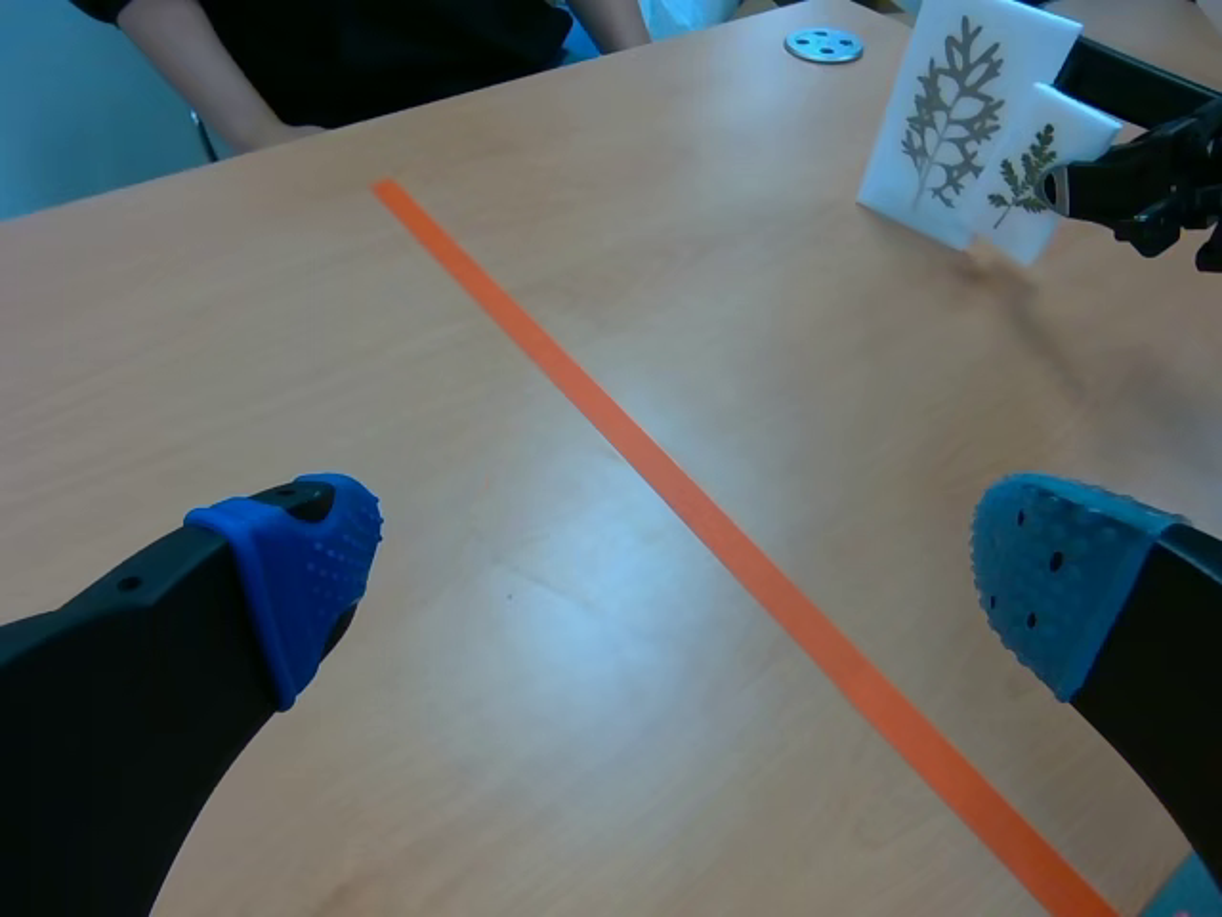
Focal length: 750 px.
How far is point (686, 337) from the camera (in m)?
0.457
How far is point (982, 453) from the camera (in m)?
0.407
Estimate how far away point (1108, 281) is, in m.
0.511
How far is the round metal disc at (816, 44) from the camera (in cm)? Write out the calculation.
True size ≈ 7.7 cm
Endpoints: (785, 44), (862, 44)
Apparent size = 862 - 785 = 77 px
Distance from the camera = focal length · true size / apparent size = 750 · 7.7 / 77 = 75.0 cm
